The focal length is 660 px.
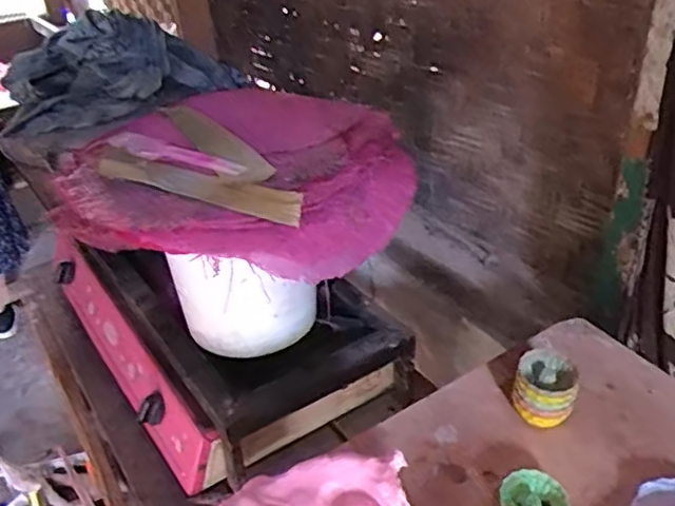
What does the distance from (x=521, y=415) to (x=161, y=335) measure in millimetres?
524

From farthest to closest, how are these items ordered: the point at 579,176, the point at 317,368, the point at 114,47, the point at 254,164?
the point at 114,47 → the point at 579,176 → the point at 317,368 → the point at 254,164

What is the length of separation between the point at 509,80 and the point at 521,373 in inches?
20.73

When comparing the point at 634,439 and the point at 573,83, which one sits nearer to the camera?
the point at 634,439

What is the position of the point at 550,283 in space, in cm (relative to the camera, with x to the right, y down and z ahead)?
(34.8, 4.9, 109.0)

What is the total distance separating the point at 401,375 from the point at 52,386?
1.60 meters

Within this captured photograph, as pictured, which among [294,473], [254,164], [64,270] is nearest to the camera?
[294,473]

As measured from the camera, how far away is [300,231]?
703 mm

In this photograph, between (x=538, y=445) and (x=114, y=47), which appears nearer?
(x=538, y=445)

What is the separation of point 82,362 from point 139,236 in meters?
0.59

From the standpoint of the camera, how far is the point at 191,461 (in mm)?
891

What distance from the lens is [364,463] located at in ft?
1.94

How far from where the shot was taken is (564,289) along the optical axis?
1068 millimetres

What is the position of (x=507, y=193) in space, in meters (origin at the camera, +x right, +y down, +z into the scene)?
(0.292, -0.102, 1.141)

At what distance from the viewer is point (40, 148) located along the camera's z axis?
104.5 centimetres

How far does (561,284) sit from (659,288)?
31.1cm

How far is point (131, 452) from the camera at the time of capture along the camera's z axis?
39.84 inches

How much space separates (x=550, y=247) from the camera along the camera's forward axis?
1085 millimetres

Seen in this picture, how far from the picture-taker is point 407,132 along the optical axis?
133.6cm

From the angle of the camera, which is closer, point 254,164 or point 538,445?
point 538,445

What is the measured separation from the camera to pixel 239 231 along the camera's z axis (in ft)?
2.26

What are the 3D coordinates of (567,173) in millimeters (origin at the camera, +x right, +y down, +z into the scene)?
(354, -122, 1021)

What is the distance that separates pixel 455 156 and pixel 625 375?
546mm
